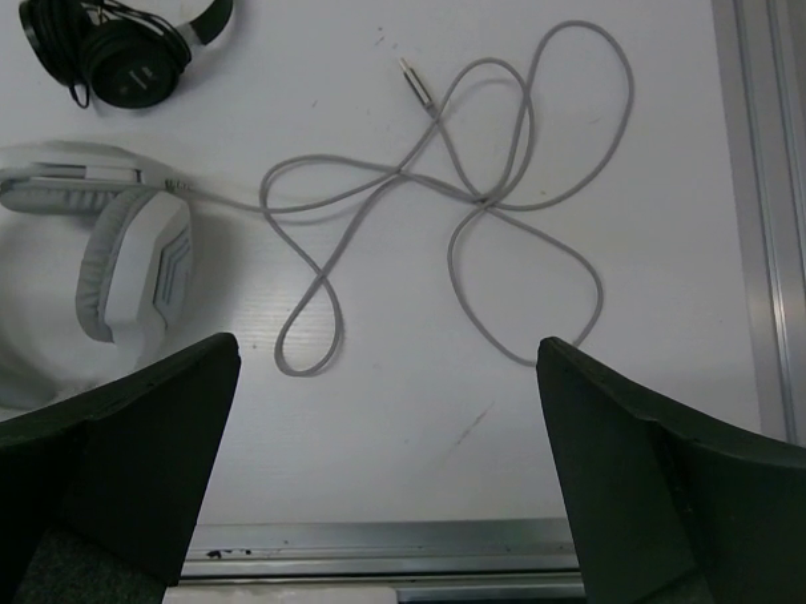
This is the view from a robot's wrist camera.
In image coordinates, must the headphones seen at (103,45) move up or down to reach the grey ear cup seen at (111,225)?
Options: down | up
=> down
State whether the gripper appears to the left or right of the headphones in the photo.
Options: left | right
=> right
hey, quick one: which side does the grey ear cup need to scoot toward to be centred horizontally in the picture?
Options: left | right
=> right
